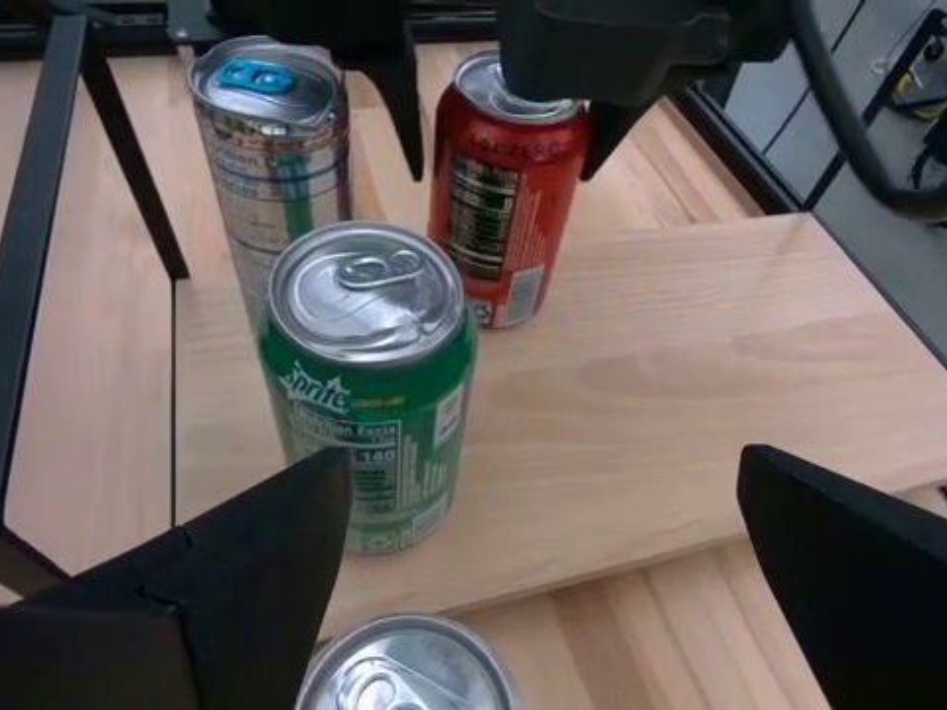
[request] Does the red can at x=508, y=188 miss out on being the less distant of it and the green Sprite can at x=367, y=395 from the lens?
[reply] Yes.
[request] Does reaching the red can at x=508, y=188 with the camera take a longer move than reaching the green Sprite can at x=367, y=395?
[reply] Yes.
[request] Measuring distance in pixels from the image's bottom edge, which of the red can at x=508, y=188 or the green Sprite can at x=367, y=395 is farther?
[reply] The red can.
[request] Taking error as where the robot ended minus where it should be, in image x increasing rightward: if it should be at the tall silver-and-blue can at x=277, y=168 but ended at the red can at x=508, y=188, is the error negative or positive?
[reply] Positive.
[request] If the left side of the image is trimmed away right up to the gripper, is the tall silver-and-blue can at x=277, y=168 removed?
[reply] Yes.
